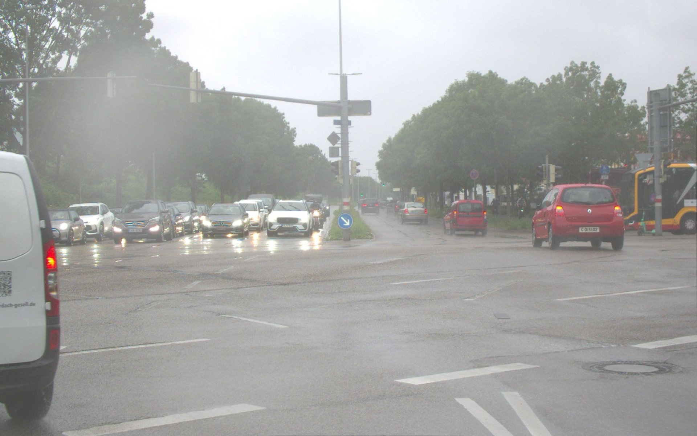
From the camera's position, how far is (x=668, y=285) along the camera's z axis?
1795 cm

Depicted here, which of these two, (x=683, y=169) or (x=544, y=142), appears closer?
(x=683, y=169)

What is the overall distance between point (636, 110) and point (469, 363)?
219ft

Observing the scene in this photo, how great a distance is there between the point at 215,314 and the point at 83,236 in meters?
7.37

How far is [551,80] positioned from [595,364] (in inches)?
2655

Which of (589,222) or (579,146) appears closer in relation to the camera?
(589,222)

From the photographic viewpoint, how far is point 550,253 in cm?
2462

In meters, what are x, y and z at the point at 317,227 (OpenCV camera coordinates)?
(-1.29, 0.60, 55.43)

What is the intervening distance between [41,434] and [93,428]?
1.21 ft

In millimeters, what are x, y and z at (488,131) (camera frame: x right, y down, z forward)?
(7966, -4574, 69766)

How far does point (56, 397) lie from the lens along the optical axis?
730cm

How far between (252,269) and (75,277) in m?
13.7

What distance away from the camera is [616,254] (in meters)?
24.5

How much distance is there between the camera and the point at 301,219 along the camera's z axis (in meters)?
55.3

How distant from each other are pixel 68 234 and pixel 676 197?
4648 cm

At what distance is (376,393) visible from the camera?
9379 mm

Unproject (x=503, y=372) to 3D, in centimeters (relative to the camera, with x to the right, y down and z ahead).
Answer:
(132, 133, 1043)

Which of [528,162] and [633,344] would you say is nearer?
[633,344]

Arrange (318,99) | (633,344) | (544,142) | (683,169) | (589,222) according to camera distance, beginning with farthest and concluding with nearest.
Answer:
1. (544,142)
2. (683,169)
3. (318,99)
4. (589,222)
5. (633,344)

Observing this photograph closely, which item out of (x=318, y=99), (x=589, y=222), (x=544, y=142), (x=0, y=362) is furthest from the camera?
(x=544, y=142)

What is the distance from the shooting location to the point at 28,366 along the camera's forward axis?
724 centimetres

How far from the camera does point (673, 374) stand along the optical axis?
412 inches

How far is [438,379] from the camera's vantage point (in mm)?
9989
